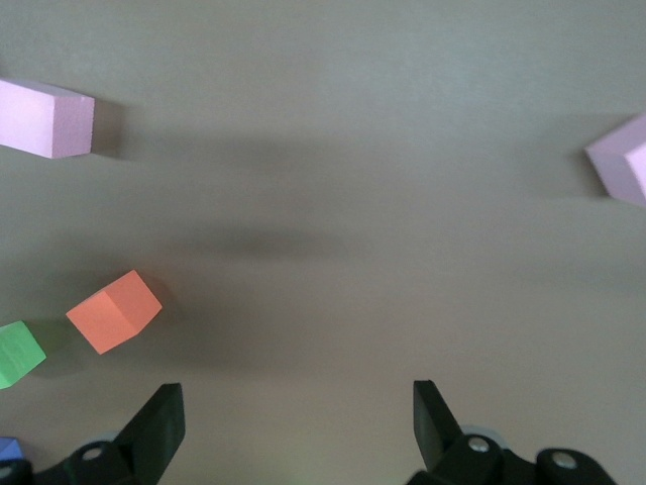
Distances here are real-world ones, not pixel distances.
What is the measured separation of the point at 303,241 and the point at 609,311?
359mm

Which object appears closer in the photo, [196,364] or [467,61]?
[467,61]

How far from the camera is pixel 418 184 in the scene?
1.353 ft

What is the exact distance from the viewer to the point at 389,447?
530 mm

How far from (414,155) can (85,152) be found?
1.152ft

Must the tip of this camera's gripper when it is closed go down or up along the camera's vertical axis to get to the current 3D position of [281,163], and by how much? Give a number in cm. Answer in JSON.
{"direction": "up", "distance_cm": 14.6}

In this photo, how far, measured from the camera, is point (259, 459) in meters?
0.555

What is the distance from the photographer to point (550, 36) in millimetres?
359

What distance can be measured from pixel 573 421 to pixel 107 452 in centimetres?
56.9

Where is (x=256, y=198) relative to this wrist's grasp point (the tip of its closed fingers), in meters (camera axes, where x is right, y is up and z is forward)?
(-0.065, 0.110, 0.266)

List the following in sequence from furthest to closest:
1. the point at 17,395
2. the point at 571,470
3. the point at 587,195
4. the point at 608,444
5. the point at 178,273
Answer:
the point at 17,395
the point at 608,444
the point at 178,273
the point at 587,195
the point at 571,470

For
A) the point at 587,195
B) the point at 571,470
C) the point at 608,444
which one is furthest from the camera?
the point at 608,444

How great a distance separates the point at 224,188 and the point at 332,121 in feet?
0.451

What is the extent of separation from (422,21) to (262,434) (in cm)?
53.5

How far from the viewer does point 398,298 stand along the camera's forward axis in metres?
0.457

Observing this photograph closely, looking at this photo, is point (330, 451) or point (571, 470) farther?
point (330, 451)

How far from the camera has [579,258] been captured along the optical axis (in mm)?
425

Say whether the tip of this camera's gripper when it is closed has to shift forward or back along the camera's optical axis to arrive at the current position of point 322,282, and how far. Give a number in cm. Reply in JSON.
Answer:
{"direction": "forward", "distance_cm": 29.3}

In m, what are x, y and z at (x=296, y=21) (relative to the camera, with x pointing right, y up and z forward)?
(-0.028, 0.212, 0.371)

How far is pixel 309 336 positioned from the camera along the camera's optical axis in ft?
1.583

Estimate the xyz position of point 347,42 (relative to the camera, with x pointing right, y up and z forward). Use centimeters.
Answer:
(2.1, 19.3, 37.3)

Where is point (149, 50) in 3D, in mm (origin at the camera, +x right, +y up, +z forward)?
(-176, 195, 388)

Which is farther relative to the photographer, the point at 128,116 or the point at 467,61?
the point at 128,116

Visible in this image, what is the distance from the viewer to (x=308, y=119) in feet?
1.309

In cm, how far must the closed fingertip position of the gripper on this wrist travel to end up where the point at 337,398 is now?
37.5

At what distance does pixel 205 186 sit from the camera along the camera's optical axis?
16.90 inches

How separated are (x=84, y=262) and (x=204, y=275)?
0.150 meters
